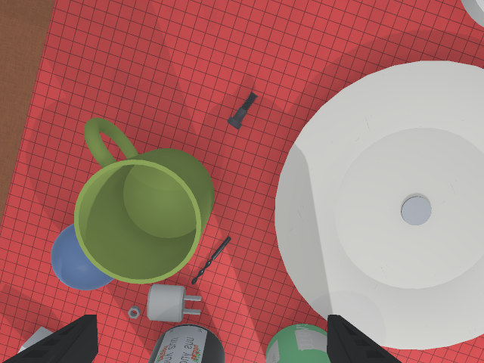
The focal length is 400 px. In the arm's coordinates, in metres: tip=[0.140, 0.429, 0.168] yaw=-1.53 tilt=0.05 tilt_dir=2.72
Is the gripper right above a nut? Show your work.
Nut: pixel (132, 314)
Where the gripper would land: (235, 201)
Gap right in the image ~ -0.093 m
Gap up in the image ~ -0.105 m
Image right, in the arm's axes = (cos(yaw), sin(yaw)) = (cos(-1.53), sin(-1.53)) = (0.041, -0.999)
Image up, in the arm's axes = (-sin(yaw), cos(yaw)) = (0.999, 0.041)
Move = gap right * image right + gap up * image up = -0.093 * (0.041, -0.999) + (-0.105) * (0.999, 0.041) = (-0.109, 0.089) m
Goal = tip + move = (0.140, 0.429) + (-0.109, 0.089) = (0.031, 0.518) m
Length of the move = sqrt((-0.109)**2 + 0.089**2) = 0.141 m
Lined up (within 0.02 m)? 0.141 >= 0.02, so no
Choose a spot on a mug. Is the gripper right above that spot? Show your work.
Mug: pixel (141, 208)
Where the gripper would land: (235, 201)
Gap right in the image ~ -0.082 m
Gap up in the image ~ -0.007 m
Image right, in the arm's axes = (cos(yaw), sin(yaw)) = (cos(-1.53), sin(-1.53)) = (0.041, -0.999)
Image up, in the arm's axes = (-sin(yaw), cos(yaw)) = (0.999, 0.041)
Move = gap right * image right + gap up * image up = -0.082 * (0.041, -0.999) + (-0.007) * (0.999, 0.041) = (-0.010, 0.082) m
Goal = tip + move = (0.140, 0.429) + (-0.010, 0.082) = (0.130, 0.511) m
Length of the move = sqrt((-0.010)**2 + 0.082**2) = 0.083 m
Lined up (within 0.02 m)? 0.083 >= 0.02, so no
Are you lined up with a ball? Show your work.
Ball: pixel (75, 263)
Where the gripper would land: (235, 201)
Gap right in the image ~ -0.119 m
Gap up in the image ~ -0.037 m
Image right, in the arm's axes = (cos(yaw), sin(yaw)) = (cos(-1.53), sin(-1.53)) = (0.041, -0.999)
Image up, in the arm's axes = (-sin(yaw), cos(yaw)) = (0.999, 0.041)
Move = gap right * image right + gap up * image up = -0.119 * (0.041, -0.999) + (-0.037) * (0.999, 0.041) = (-0.042, 0.117) m
Goal = tip + move = (0.140, 0.429) + (-0.042, 0.117) = (0.098, 0.546) m
Length of the move = sqrt((-0.042)**2 + 0.117**2) = 0.124 m
Lined up (within 0.02 m)? 0.124 >= 0.02, so no
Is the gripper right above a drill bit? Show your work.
Drill bit: pixel (212, 258)
Where the gripper would land: (235, 201)
Gap right in the image ~ -0.020 m
Gap up in the image ~ -0.050 m
Image right, in the arm's axes = (cos(yaw), sin(yaw)) = (cos(-1.53), sin(-1.53)) = (0.041, -0.999)
Image up, in the arm's axes = (-sin(yaw), cos(yaw)) = (0.999, 0.041)
Move = gap right * image right + gap up * image up = -0.020 * (0.041, -0.999) + (-0.050) * (0.999, 0.041) = (-0.051, 0.018) m
Goal = tip + move = (0.140, 0.429) + (-0.051, 0.018) = (0.089, 0.447) m
Length of the move = sqrt((-0.051)**2 + 0.018**2) = 0.054 m
Lined up (within 0.02 m)? 0.054 >= 0.02, so no
